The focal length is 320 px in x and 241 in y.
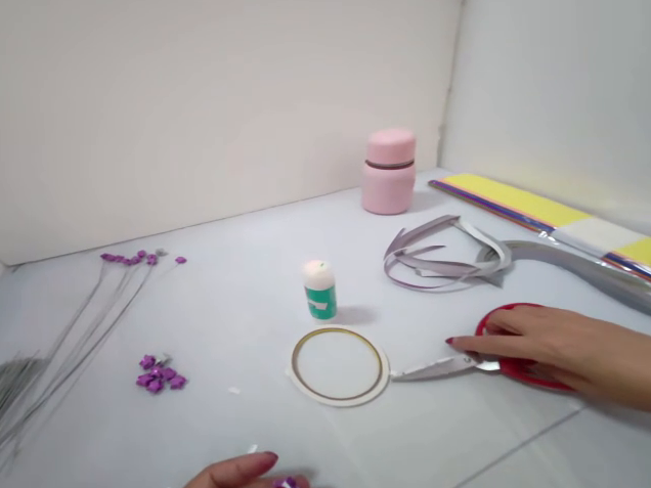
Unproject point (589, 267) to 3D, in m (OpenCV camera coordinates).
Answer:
(0.295, 0.031, 0.428)

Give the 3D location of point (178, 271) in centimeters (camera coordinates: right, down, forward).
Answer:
(-20.6, 5.2, 42.7)

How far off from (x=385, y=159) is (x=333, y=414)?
403 mm

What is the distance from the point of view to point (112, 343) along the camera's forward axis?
329 millimetres

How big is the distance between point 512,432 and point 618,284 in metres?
0.248

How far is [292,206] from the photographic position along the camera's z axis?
0.576m

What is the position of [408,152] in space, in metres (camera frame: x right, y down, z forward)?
(0.117, -0.177, 0.469)

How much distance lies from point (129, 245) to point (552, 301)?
1.813 ft

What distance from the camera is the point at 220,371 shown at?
1.007 feet

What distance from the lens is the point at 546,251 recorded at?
451mm

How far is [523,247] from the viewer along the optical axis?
45.9 centimetres

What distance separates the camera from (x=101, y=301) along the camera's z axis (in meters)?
0.378

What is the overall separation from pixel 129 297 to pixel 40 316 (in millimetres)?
104

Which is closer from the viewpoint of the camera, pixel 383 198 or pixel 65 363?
pixel 65 363

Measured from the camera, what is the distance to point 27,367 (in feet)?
0.980

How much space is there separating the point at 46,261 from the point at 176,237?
200mm

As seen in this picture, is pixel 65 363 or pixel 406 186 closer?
pixel 65 363

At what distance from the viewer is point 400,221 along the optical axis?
51.8 cm

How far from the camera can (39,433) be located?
257mm

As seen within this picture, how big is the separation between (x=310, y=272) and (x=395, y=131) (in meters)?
0.321
